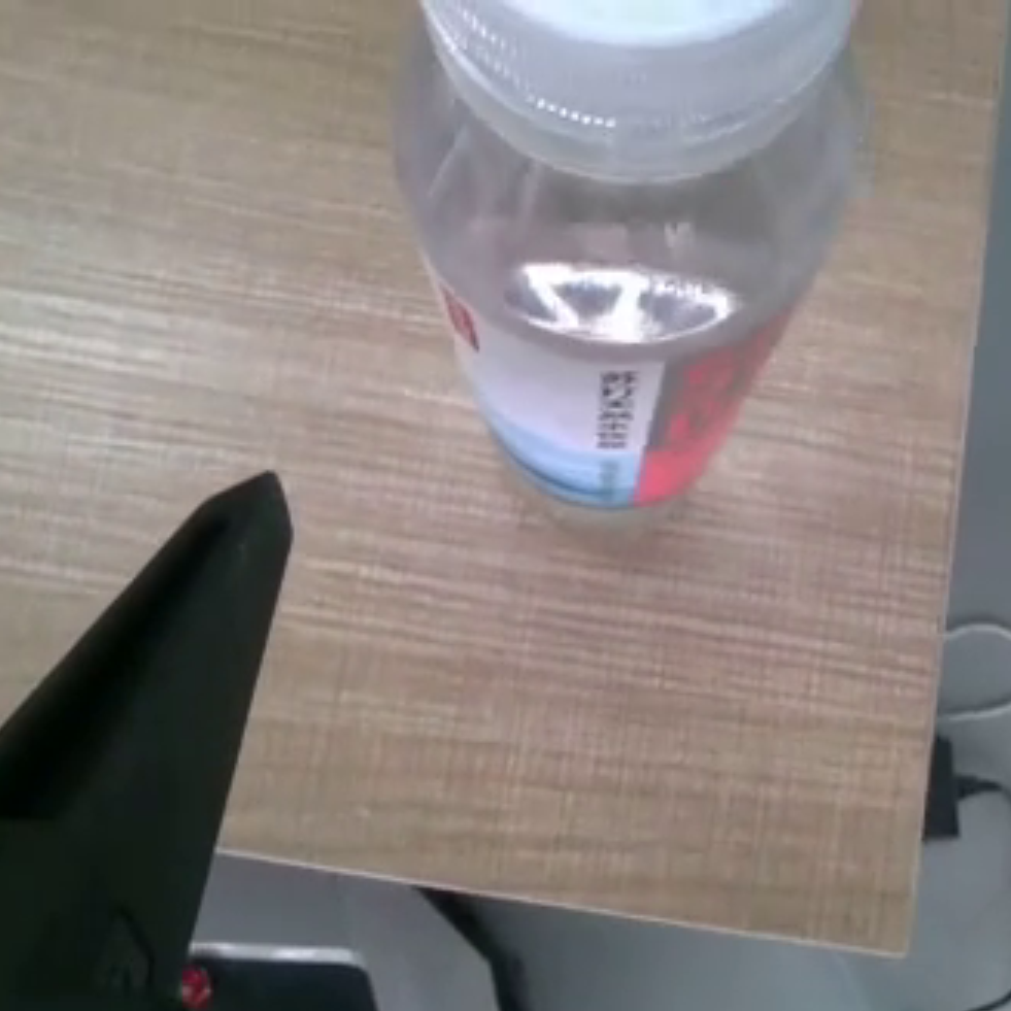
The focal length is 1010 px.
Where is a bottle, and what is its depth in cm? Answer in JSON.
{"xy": [626, 128], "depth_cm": 9.1}
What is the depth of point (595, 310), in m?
0.12
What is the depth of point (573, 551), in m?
0.27
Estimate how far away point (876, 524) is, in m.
0.27
